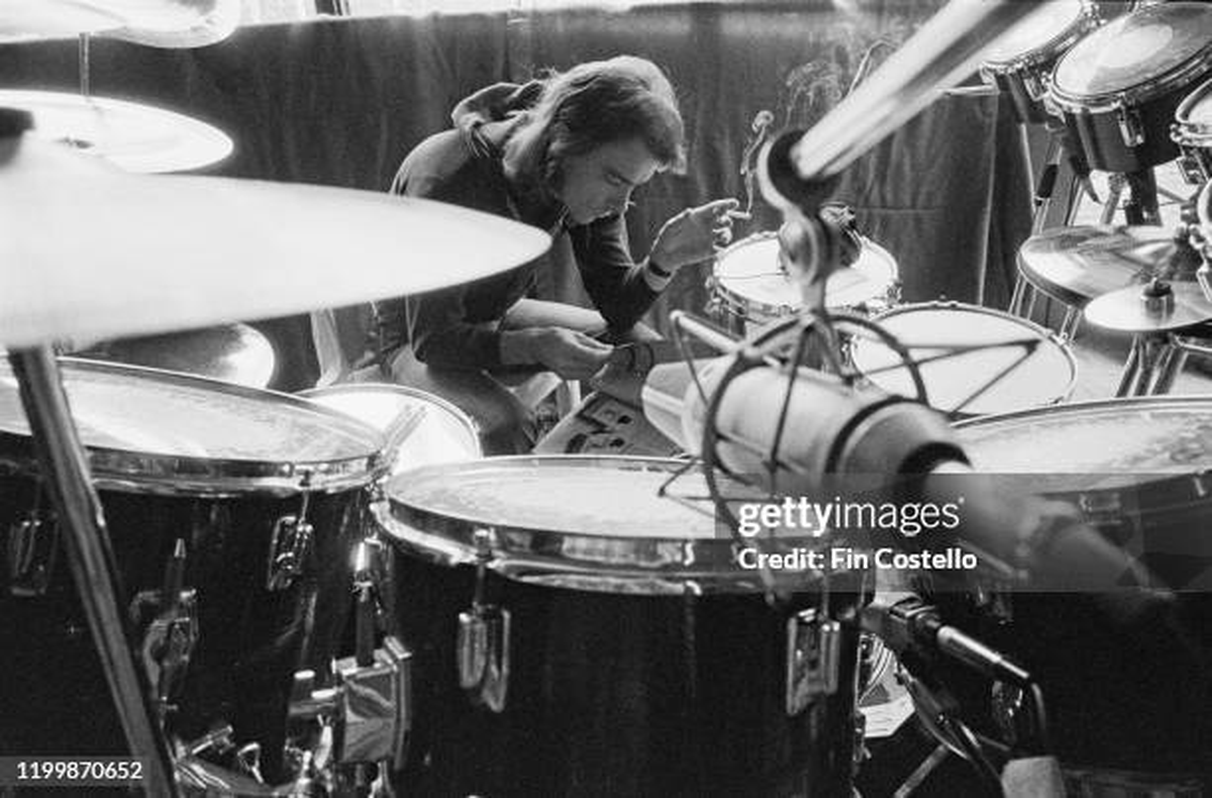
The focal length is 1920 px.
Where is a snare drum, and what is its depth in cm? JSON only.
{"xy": [969, 373], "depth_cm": 251.7}
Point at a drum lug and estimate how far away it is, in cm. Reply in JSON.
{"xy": [484, 640], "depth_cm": 165.5}
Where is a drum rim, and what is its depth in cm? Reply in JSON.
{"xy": [571, 549], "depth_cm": 162.2}
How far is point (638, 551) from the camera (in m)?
1.607
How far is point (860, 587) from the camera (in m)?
1.645
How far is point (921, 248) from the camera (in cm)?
354.4
